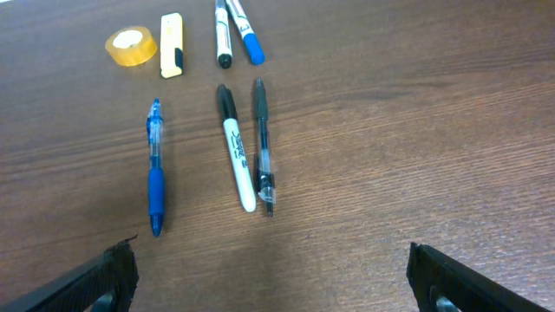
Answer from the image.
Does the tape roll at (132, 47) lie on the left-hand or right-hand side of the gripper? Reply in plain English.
Measured against the claw, the tape roll at (132, 47) lies left.

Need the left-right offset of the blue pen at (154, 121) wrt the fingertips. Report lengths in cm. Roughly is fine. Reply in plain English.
The arm's lateral step to align the jaws with the blue pen at (154, 121) is 11 centimeters left.

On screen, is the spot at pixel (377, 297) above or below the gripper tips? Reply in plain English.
In the image, the spot at pixel (377, 297) is below the gripper tips.

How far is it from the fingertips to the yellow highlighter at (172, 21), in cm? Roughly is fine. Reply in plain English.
The distance separating the yellow highlighter at (172, 21) from the fingertips is 35 centimeters.

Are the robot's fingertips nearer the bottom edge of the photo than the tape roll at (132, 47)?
Yes.

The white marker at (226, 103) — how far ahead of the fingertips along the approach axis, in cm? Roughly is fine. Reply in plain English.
Measured along the approach axis, the fingertips are short of the white marker at (226, 103) by 19 centimeters.

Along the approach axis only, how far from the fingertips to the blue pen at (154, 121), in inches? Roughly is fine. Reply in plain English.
Along where the gripper points, the separation between its tips and the blue pen at (154, 121) is 7 inches.

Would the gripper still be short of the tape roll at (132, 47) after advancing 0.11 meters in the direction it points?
yes

